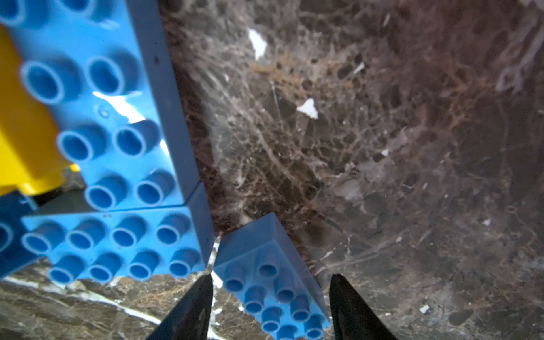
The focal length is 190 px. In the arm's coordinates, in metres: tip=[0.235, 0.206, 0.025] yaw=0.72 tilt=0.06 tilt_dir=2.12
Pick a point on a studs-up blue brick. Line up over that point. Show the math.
Studs-up blue brick: pixel (97, 66)
Going straight down, the gripper lands at: (267, 285)
Gap right in the image ~ -0.043 m
Gap up in the image ~ 0.089 m
Image right, in the arm's axes = (cos(yaw), sin(yaw)) = (cos(0.72), sin(0.72)) = (0.752, 0.659)
Image up, in the arm's axes = (-sin(yaw), cos(yaw)) = (-0.659, 0.752)
Move = gap right * image right + gap up * image up = -0.043 * (0.752, 0.659) + 0.089 * (-0.659, 0.752) = (-0.091, 0.039) m
Target = tip + move = (0.235, 0.206) + (-0.091, 0.039) = (0.144, 0.245) m
Length of the move = sqrt((-0.091)**2 + 0.039**2) = 0.099 m
Lined up before moving (within 0.02 m)? 0.099 >= 0.02, so no
